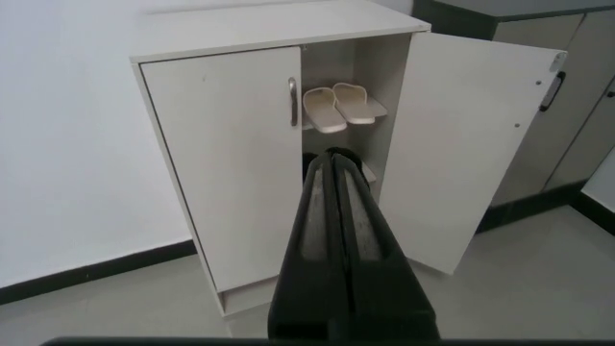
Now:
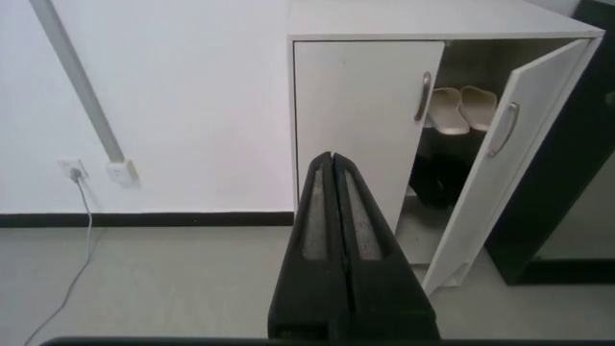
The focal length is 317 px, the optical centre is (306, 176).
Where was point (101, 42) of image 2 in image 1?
out of view
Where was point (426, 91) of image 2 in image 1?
[294, 96]
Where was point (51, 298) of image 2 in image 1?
out of view
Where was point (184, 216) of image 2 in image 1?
[73, 272]
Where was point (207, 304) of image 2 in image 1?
out of view
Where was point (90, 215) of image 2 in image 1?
out of view
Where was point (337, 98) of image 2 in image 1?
[206, 116]
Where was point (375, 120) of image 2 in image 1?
[252, 132]
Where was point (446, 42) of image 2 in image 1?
[302, 47]
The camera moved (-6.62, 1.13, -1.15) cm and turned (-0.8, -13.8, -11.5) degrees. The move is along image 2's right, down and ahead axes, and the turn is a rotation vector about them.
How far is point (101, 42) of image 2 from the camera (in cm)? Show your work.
Match in image 1: out of view, so can't triangulate
Depth ≈ 74.1 cm
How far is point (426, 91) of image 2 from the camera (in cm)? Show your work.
Match in image 1: (294, 96)
Lens distortion: small
With the camera's turn undone = (294, 96) rotated by (0.8, 13.8, 11.5) degrees = (388, 96)
Shift in x = 388 - 426 = -38 px
Pixels from centre = 388 - 306 = 82 px
Depth = (focal length · move right - pixels from centre · move ahead) / shift = (317 · (-6.62) - 82 · (-1.15)) / (-38) = (-2098.54 - (-94.3)) / (-38) = -2004.24 / (-38) = 52.7 cm
